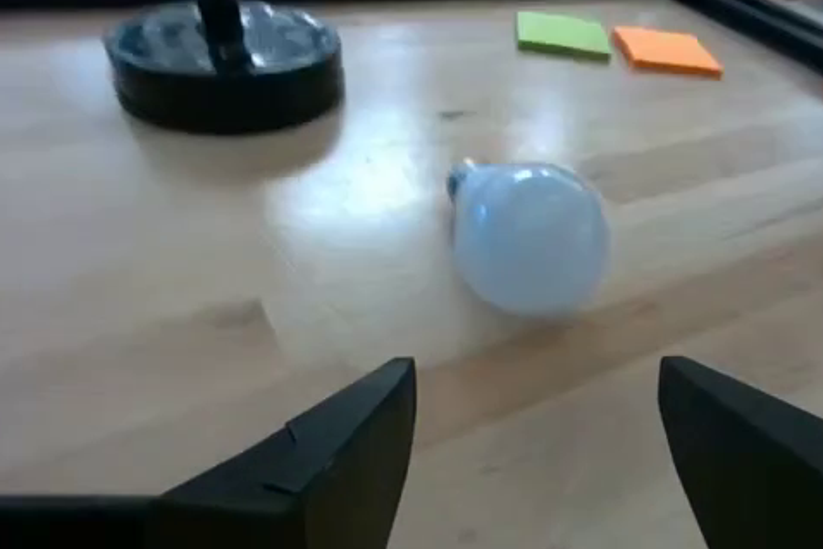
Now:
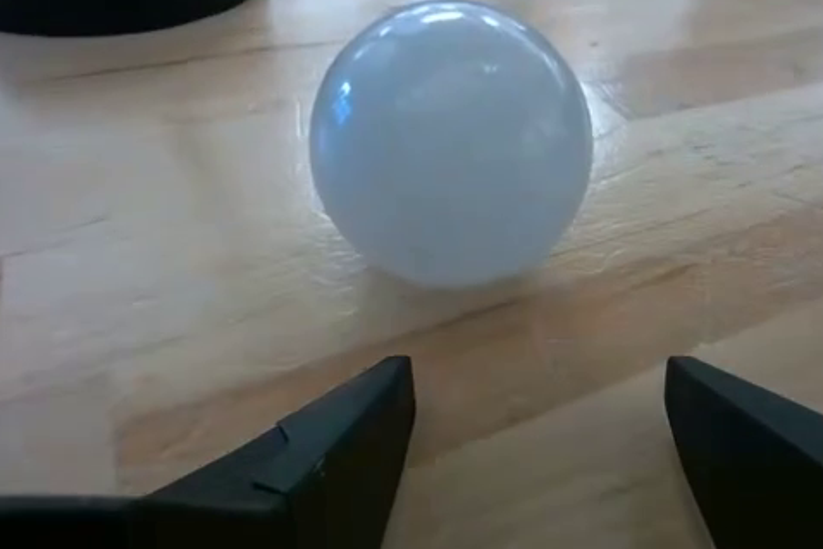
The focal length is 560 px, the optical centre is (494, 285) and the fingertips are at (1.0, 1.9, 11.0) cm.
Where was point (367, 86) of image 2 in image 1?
[497, 212]
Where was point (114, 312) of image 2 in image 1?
[332, 330]
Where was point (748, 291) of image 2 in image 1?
[689, 318]
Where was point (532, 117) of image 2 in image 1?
[578, 226]
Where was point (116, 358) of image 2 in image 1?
[342, 356]
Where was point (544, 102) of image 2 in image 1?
[584, 217]
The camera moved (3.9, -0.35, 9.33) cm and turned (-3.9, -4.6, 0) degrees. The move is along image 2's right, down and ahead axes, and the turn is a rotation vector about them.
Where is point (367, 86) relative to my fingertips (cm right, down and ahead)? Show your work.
In image 1: (497, 212)
Lens distortion: small
Without the rotation = (497, 212) rotated by (3.9, 4.6, 0) degrees = (542, 172)
Shift in x = 542 - 367 = 175 px
Pixels from centre = 542 - 494 = 48 px
Depth = (focal length × move right - pixels from centre × move ahead) / shift = (560 × 3.9 - 48 × 9.33) / 175 = (2184 - 447.84) / 175 = 1736.16 / 175 = 9.9 cm
Right of the camera = (x - centre x) × depth / focal length = (367 - 494) × 9.9 / 560 = -2.2 cm
Down from the camera = (y - centre y) × depth / focal length = (86 - 285) × 9.9 / 560 = -3.5 cm
From the fingertips = (right, down, depth) - fingertips = (-2.2, -3.5, 9.9) - (1.0, 1.9, 11.0) = (-3.2, -5.4, -1.1) cm
Between the fingers? no
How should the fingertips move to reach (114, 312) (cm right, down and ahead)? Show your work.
In image 1: (332, 330)
Lens distortion: small
Without the rotation = (332, 330) rotated by (3.9, 4.6, 0) degrees = (380, 291)
Shift in x = 380 - 114 = 266 px
Pixels from centre = 380 - 494 = -114 px
Depth = (focal length × move right - pixels from centre × move ahead) / shift = (560 × 3.9 - (-114) × 9.33) / 266 = (2184 - (-1063.62)) / 266 = 3247.62 / 266 = 12.2 cm
Right of the camera = (x - centre x) × depth / focal length = (114 - 494) × 12.2 / 560 = -8.3 cm
Down from the camera = (y - centre y) × depth / focal length = (312 - 285) × 12.2 / 560 = 0.6 cm
From the fingertips = (right, down, depth) - fingertips = (-8.3, 0.6, 12.2) - (1.0, 1.9, 11.0) = (-9.3, -1.3, 1.2) cm
Between the fingers? no
